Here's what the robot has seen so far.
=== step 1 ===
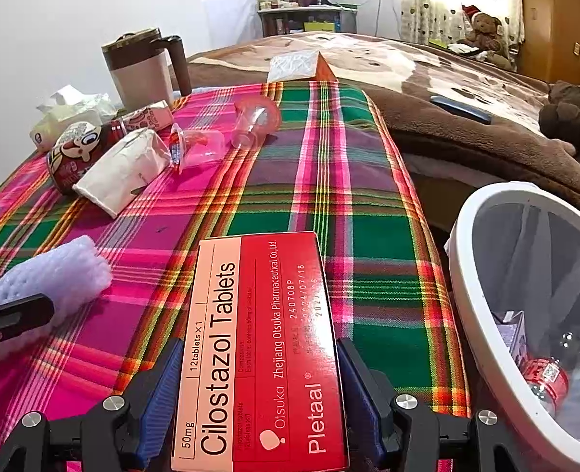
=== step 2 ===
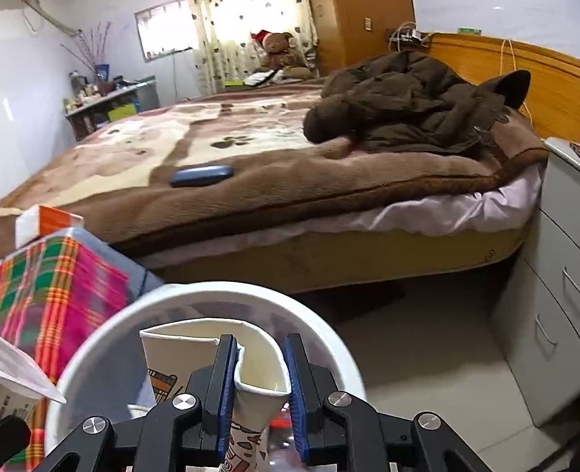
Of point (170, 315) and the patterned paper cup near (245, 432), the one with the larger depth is point (170, 315).
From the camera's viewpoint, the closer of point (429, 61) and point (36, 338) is point (36, 338).
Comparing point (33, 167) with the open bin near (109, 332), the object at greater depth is point (33, 167).
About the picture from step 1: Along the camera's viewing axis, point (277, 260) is 133mm out.
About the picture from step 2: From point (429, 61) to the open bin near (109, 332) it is 931mm.
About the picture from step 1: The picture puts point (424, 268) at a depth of 150mm.
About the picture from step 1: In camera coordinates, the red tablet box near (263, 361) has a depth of 97mm.
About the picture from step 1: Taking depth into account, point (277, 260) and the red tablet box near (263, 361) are 48mm apart.
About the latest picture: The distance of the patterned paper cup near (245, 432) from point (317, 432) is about 37mm.
